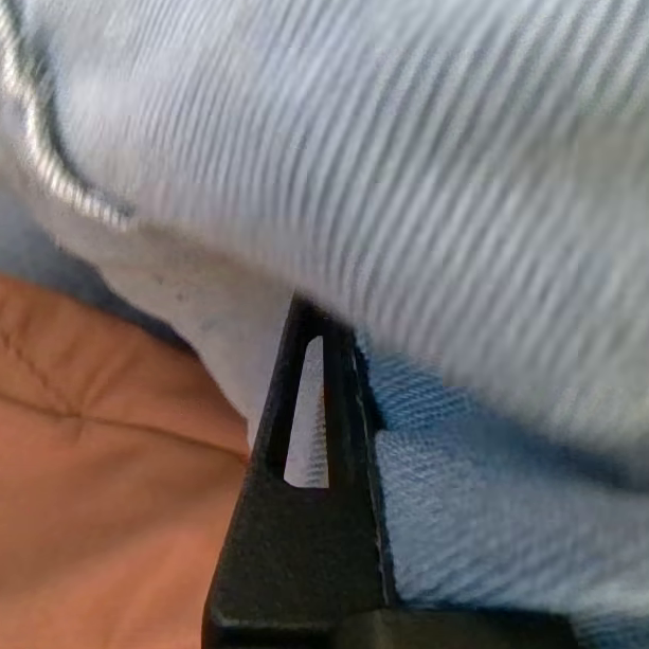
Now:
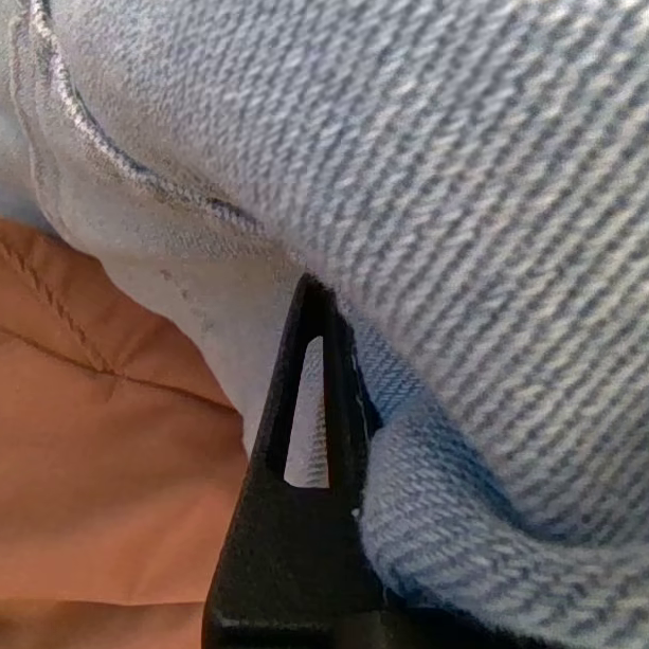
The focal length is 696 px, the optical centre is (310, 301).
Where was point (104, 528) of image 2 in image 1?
[71, 584]
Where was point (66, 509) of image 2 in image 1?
[30, 567]
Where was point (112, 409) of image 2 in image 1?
[78, 455]
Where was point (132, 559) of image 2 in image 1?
[104, 614]
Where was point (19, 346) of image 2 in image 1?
out of view
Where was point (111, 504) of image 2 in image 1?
[79, 558]
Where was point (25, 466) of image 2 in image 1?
out of view
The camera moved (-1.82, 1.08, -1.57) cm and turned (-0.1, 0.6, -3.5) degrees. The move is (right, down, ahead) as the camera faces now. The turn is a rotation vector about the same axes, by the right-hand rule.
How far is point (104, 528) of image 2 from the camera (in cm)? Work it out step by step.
Match in image 1: (71, 584)
Lens distortion: small
With the camera's turn undone = (71, 584) rotated by (0.1, -0.6, 3.5) degrees = (46, 568)
Disparity in x = 46 - 104 = -58 px
Pixels from centre = 46 - 310 = -264 px
Depth = (focal length × move right - pixels from centre × move ahead) / disparity = (696 × (-1.82) - (-264) × (-1.57)) / (-58) = (-1266.72 - 414.48) / (-58) = -1681.2 / (-58) = 29.0 cm
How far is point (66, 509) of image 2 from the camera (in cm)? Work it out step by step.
Match in image 1: (30, 567)
Lens distortion: small
With the camera's turn undone = (30, 567) rotated by (0.1, -0.6, 3.5) degrees = (6, 549)
Disparity in x = 6 - 66 = -60 px
Pixels from centre = 6 - 310 = -304 px
Depth = (focal length × move right - pixels from centre × move ahead) / disparity = (696 × (-1.82) - (-304) × (-1.57)) / (-60) = (-1266.72 - 477.28) / (-60) = -1744 / (-60) = 29.1 cm
